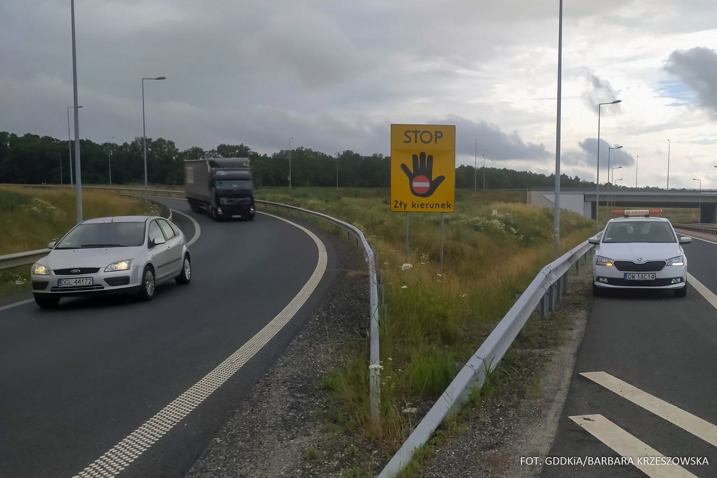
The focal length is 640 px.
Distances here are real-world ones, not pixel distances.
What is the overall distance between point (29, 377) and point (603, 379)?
579cm

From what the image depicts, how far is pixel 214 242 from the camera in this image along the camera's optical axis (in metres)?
23.7

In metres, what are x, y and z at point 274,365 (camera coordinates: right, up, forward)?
(-0.92, -1.39, 7.04)

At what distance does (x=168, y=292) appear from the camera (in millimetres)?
12650

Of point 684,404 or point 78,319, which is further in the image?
point 78,319

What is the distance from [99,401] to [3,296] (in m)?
8.12

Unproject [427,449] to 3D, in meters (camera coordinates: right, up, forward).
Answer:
(0.47, -1.45, 4.41)

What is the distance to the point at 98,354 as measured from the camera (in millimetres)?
7540

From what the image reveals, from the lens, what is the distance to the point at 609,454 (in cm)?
447

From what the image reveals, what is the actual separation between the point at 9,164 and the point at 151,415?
262ft

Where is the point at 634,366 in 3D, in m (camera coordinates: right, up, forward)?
(2.94, -1.36, 6.84)

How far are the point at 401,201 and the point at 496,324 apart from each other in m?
4.79

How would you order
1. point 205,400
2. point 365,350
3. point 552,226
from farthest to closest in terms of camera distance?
point 552,226
point 365,350
point 205,400

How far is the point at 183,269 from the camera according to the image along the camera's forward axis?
1348 centimetres

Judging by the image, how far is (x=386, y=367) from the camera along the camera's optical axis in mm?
6144

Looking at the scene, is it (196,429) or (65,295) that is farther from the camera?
(65,295)

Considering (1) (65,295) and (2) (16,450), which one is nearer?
(2) (16,450)

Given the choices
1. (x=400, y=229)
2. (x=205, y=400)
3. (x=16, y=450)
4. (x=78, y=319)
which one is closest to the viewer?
(x=16, y=450)

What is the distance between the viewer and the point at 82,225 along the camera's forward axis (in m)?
12.3

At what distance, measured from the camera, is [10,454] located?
4642mm

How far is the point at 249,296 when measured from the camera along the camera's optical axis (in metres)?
11.8

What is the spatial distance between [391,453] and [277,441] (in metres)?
0.93

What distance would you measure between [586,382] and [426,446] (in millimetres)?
2485
